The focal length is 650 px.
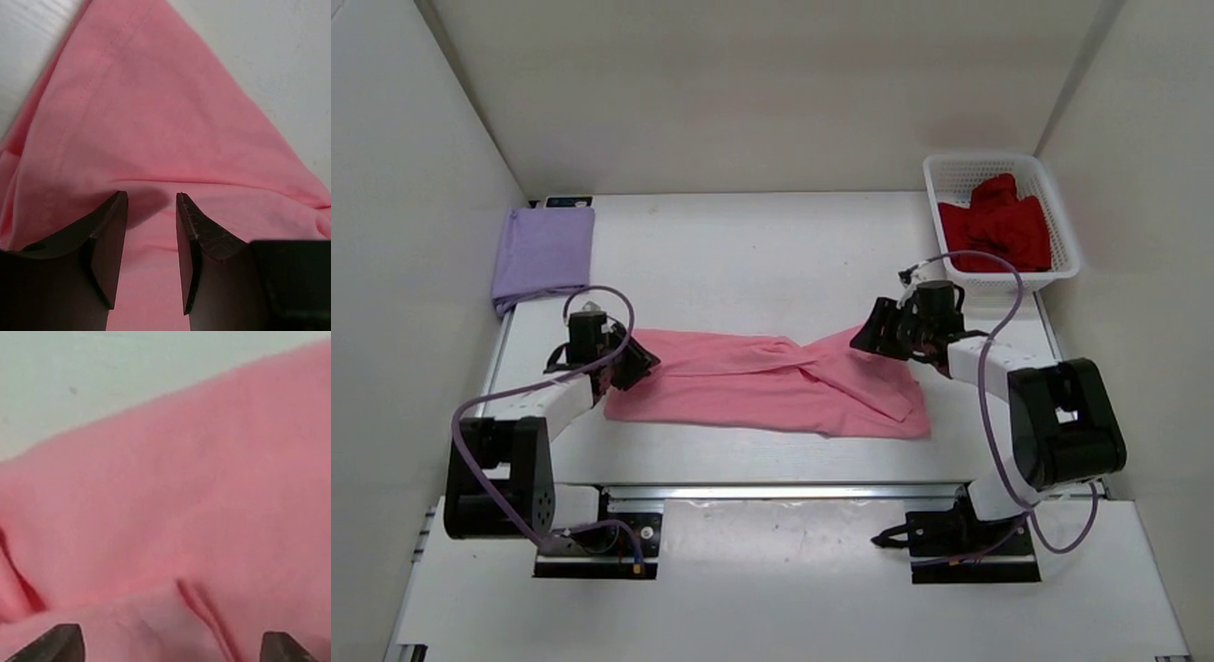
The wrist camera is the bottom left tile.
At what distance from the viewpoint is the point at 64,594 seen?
0.204m

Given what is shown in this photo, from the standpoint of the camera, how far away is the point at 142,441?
0.607 feet

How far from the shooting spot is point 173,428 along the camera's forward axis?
180 mm

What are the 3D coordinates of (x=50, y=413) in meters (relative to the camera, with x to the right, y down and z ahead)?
(-0.038, -0.027, 0.225)

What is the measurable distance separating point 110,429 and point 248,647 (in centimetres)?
7.4

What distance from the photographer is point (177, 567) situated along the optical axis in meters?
0.178

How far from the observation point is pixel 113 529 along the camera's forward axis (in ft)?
0.623

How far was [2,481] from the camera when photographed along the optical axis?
0.728 feet

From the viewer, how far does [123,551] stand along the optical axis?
18.8 centimetres

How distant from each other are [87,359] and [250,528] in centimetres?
8.4

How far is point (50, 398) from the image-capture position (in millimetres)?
224

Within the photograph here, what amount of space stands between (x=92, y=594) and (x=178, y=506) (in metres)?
0.041

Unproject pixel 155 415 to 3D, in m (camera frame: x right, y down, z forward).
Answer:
(-0.003, -0.022, 0.184)

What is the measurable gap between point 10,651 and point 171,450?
81 mm

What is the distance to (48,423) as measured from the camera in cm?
22.5

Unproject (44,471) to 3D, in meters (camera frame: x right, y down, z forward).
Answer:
(-0.038, -0.007, 0.209)
